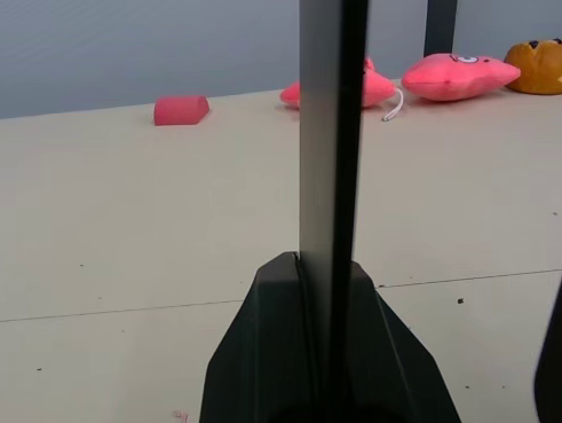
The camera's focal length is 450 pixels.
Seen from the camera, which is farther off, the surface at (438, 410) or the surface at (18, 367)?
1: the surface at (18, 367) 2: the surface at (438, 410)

1

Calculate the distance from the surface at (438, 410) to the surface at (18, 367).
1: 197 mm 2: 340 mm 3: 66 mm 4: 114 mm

1

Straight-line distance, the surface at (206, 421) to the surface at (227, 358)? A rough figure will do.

10 mm.

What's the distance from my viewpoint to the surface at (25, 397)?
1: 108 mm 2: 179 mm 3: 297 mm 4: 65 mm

2

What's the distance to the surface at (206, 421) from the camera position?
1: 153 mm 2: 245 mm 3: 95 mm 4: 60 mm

4

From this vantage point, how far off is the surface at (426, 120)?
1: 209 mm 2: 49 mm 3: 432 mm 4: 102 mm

3

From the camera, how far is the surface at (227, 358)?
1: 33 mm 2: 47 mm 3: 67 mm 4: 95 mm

3

